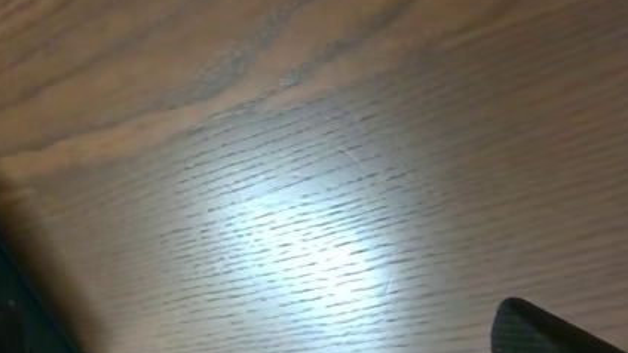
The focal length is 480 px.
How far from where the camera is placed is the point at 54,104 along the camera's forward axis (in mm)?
223

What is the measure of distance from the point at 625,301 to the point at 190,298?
0.206m

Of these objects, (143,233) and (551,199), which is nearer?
(551,199)

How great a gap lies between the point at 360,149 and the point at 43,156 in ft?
0.536

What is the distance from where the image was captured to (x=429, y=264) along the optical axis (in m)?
0.233

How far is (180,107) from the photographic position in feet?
0.703

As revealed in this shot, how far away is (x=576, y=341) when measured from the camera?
0.078 m

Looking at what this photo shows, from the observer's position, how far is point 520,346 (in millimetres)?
87

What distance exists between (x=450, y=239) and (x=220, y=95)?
0.397ft

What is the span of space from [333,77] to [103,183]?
0.131 metres

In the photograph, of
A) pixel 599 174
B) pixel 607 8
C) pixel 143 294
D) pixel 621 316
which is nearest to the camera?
pixel 607 8

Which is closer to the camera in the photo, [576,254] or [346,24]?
[346,24]

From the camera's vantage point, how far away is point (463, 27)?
0.185 metres

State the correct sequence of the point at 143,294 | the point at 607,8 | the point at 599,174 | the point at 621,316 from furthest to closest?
the point at 143,294, the point at 621,316, the point at 599,174, the point at 607,8

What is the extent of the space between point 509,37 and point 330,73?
6.7 centimetres

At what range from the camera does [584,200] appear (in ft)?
0.686

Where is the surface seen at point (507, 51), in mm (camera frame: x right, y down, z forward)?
(70, -47, 187)

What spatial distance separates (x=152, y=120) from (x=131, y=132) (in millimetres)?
14

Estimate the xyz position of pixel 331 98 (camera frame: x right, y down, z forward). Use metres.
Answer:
(0.007, -0.033, 0.204)

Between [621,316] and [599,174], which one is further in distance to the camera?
[621,316]

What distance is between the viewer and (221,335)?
273mm

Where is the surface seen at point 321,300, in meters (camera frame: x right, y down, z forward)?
(0.003, 0.063, 0.251)

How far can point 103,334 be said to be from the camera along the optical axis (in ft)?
0.953
